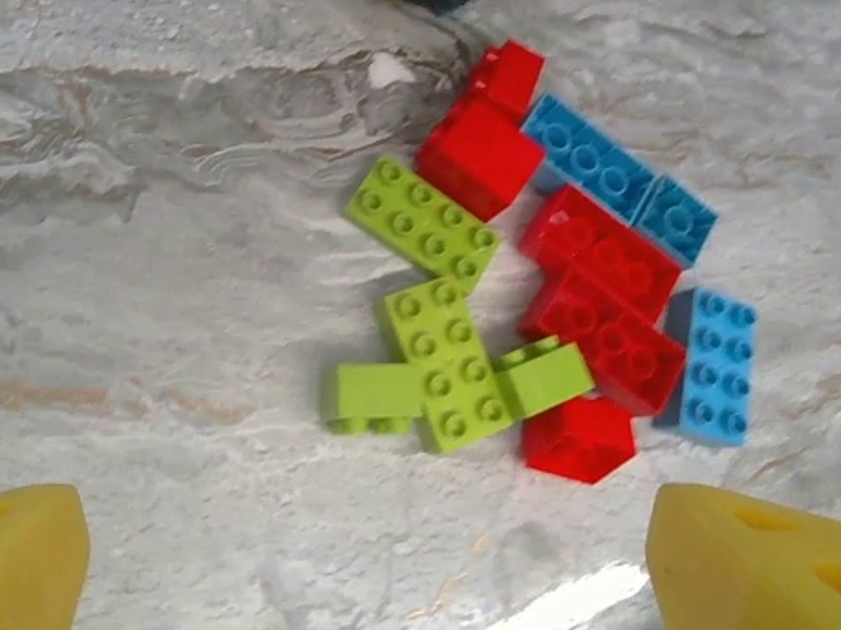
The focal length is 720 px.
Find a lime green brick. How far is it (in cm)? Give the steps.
Location: (393, 207)
Edge pixels: (362, 183), (485, 268)
Size in pixels = √((485 − 362)² + (268 − 183)²) = 150 px
Real size ≈ 6.3 cm
Distance = focal length × real size / size in pixels = 720 × 6.3 / 150 = 30.2 cm
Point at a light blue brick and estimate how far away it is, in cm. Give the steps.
Location: (706, 409)
Edge pixels: (699, 440), (715, 293)
Size in pixels = √((715 − 699)² + (440 − 293)²) = 148 px
Real size ≈ 6.5 cm
Distance = focal length × real size / size in pixels = 720 × 6.5 / 148 = 31.6 cm
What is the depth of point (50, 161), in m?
0.280
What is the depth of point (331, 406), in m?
0.262
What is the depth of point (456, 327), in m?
0.279
